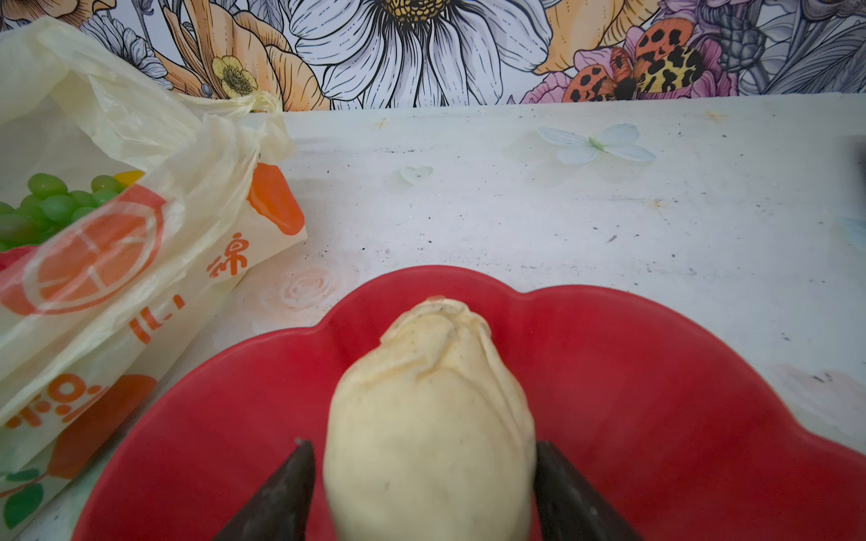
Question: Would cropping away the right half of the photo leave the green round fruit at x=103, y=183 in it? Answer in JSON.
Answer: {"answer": "yes"}

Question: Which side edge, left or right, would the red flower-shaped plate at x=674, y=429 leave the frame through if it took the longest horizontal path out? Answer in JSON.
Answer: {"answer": "left"}

